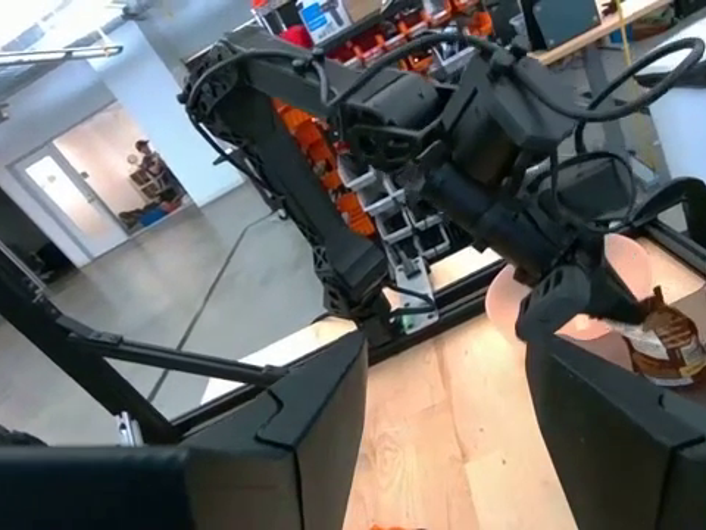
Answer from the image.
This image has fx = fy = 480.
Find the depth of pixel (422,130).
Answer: 331 millimeters
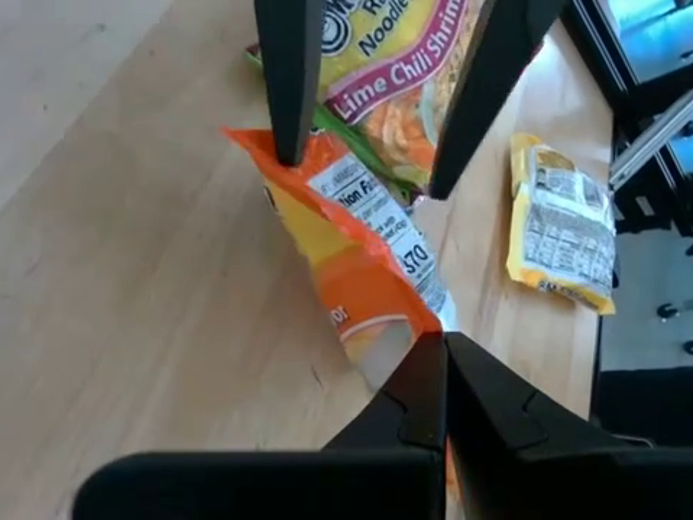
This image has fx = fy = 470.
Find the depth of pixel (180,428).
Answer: 175 millimeters
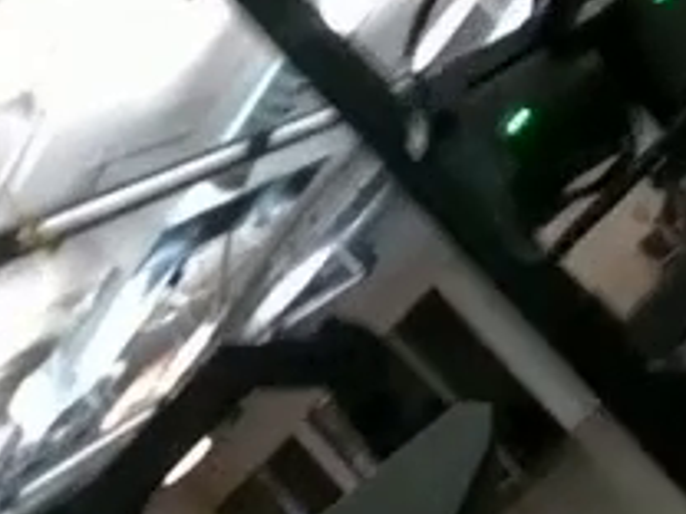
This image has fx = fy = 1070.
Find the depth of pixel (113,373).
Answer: 5466 millimeters
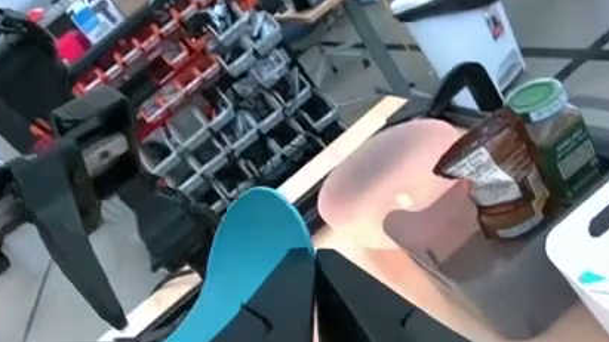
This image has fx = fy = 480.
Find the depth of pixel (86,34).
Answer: 2003 millimeters
